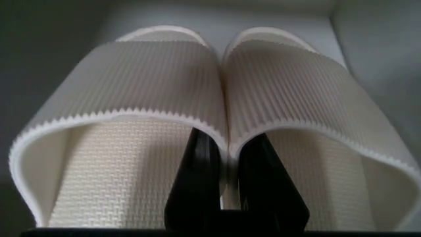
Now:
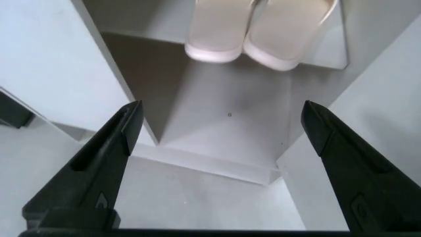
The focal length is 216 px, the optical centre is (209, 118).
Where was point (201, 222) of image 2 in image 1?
out of view
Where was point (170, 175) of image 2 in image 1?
out of view
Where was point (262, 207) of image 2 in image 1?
out of view
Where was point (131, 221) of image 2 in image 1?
out of view
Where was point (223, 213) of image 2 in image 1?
out of view
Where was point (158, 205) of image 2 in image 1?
out of view
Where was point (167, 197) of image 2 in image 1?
out of view
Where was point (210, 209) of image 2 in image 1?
out of view
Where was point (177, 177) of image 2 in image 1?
out of view
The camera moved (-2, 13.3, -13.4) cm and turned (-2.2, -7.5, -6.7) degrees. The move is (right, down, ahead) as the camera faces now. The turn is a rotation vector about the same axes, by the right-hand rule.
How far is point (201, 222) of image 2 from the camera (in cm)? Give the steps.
Match in image 1: out of view, so can't triangulate
Depth ~ 54.0 cm
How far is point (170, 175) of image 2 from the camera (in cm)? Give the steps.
Match in image 1: out of view, so can't triangulate
Depth ~ 58.5 cm
